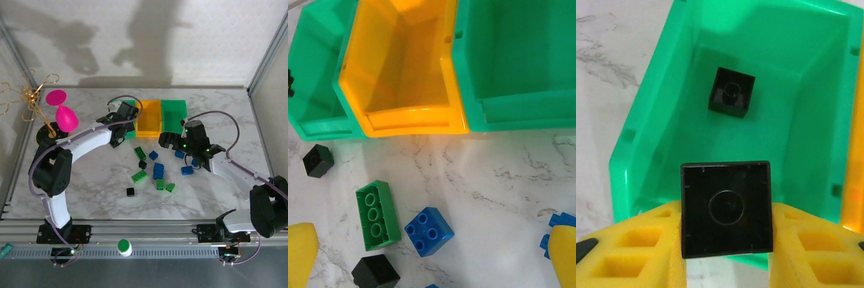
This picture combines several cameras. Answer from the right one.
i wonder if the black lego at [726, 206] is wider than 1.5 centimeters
Yes.
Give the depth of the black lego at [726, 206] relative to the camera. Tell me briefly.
Along the camera's viewing axis, the black lego at [726, 206] is 8.4 centimeters out.
